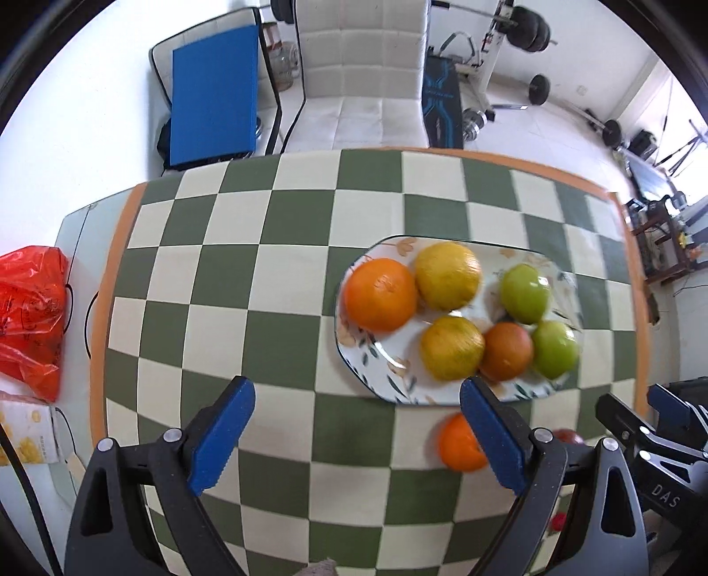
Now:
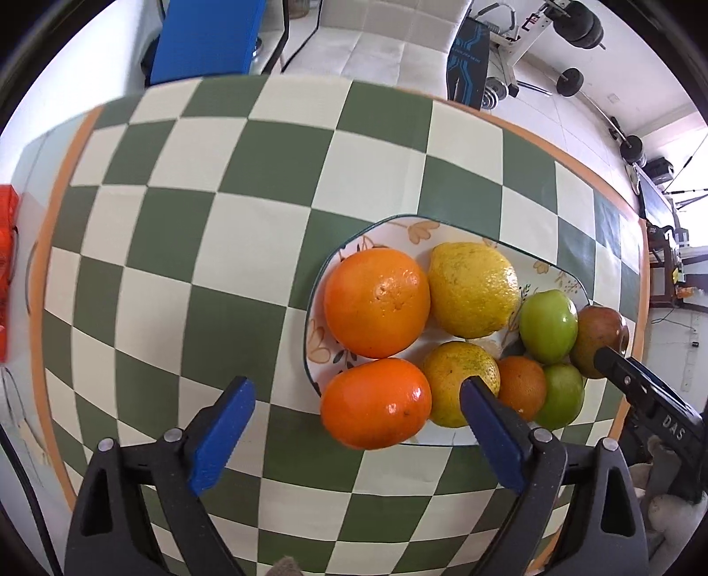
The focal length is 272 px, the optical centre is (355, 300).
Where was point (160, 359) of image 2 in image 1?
[223, 371]
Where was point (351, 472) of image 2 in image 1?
[387, 446]
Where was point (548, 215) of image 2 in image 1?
[513, 214]
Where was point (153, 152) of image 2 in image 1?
[202, 219]
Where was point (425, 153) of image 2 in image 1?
[402, 193]
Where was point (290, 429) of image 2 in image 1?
[333, 412]
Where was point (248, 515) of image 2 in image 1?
[300, 504]
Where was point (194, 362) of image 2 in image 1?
[252, 368]
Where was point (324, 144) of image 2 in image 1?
[329, 200]
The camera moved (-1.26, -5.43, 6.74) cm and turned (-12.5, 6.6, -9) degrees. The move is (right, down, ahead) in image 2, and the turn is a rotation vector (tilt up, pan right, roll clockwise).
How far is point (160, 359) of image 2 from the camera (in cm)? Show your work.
Match in image 1: (223, 371)
Lens distortion: too large to triangulate
Depth by eye ≈ 17.8 cm
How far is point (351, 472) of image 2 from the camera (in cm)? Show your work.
Match in image 1: (387, 446)
Lens distortion: too large to triangulate
Depth by eye ≈ 19.5 cm
